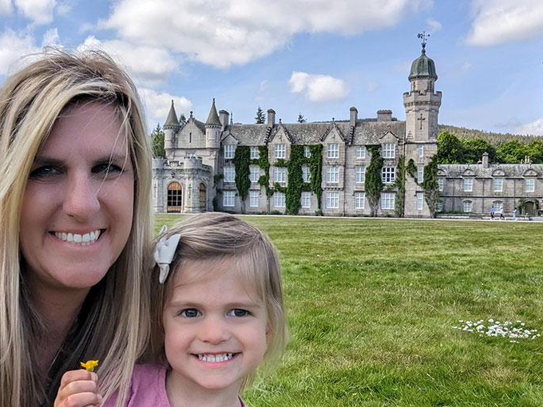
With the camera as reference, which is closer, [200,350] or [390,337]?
[200,350]

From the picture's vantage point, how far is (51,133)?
1.75m

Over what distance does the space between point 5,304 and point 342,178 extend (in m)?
46.3

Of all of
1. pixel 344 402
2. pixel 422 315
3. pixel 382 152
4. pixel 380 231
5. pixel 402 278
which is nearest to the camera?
pixel 344 402

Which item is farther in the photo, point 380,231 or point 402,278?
point 380,231

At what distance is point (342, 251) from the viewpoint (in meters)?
14.6

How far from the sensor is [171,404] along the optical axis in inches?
81.4

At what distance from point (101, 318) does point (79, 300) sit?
12 centimetres

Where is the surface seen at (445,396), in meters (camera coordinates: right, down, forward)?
(1.44, 1.60, 4.30)

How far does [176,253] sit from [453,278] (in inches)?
362

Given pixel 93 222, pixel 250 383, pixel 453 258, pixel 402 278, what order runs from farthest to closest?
pixel 453 258 > pixel 402 278 > pixel 250 383 > pixel 93 222

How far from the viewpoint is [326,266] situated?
11385 millimetres

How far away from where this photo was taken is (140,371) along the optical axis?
2096 millimetres

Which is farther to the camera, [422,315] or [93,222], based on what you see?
[422,315]

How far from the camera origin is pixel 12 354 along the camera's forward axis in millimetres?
1592

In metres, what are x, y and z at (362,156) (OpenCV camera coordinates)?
(8.01, -4.21, 46.88)

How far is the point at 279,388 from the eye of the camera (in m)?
4.36

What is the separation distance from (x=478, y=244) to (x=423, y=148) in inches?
1110

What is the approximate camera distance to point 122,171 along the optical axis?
1.93m

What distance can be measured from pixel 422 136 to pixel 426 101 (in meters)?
2.95

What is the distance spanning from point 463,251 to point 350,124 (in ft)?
112

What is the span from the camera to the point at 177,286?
6.90 ft

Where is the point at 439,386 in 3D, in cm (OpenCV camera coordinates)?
(146, 160, 454)
